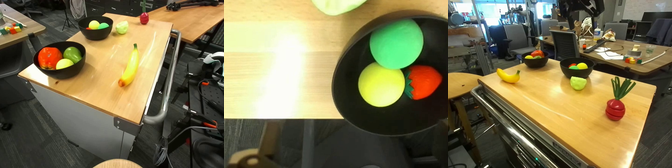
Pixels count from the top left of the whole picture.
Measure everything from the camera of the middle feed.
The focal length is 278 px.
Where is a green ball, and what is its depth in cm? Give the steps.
Position in the image: (396, 43)
Endpoints: (387, 24), (408, 65)
Apparent size = √((408 − 387)² + (65 − 24)²) = 46 px
Actual size ≈ 5.3 cm
Depth = focal length × actual size ÷ apparent size = 278 × 5.3 ÷ 46 = 32.0 cm
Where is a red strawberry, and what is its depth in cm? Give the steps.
Position in the image: (425, 82)
Endpoints: (409, 83), (442, 79)
Apparent size = √((442 − 409)² + (83 − 79)²) = 33 px
Actual size ≈ 4.1 cm
Depth = focal length × actual size ÷ apparent size = 278 × 4.1 ÷ 33 = 34.5 cm
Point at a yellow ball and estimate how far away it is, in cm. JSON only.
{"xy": [381, 85], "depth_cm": 33.6}
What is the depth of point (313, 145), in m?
1.434
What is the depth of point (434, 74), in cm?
35.0
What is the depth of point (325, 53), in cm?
36.9
